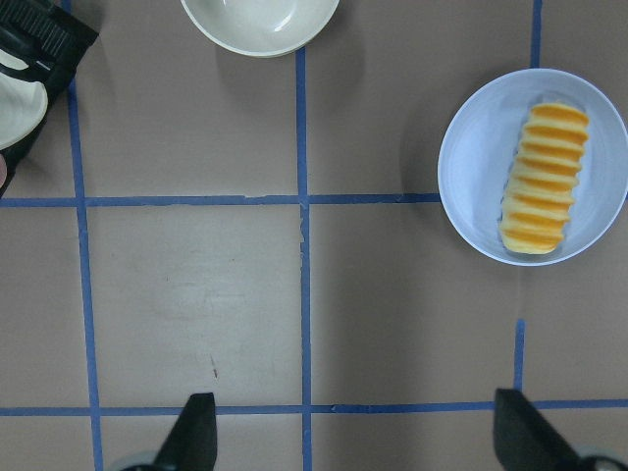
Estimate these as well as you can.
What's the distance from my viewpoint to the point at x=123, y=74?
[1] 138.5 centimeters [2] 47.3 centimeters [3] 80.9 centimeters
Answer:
2
